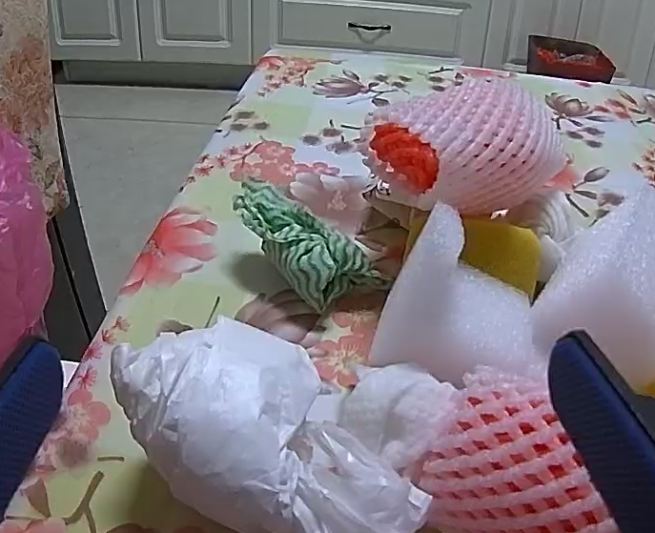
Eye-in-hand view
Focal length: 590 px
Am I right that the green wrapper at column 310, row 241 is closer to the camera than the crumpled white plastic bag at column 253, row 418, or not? No
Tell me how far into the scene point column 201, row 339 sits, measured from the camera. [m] About 0.204 m
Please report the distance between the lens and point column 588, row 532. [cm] About 15.1 cm
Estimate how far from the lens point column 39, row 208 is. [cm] About 26.1 cm
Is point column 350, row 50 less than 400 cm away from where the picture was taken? Yes
